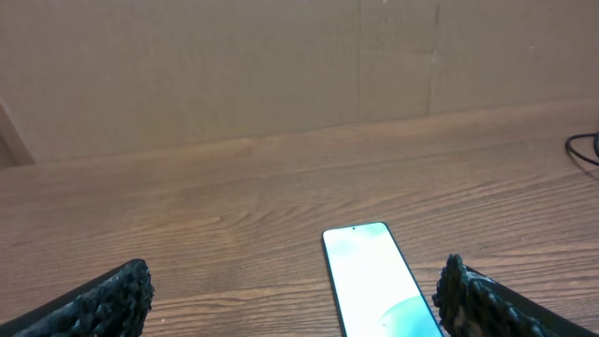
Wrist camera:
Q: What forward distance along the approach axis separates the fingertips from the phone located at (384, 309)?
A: 108 mm
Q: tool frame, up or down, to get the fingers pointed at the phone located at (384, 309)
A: down
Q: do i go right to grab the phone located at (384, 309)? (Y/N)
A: Y
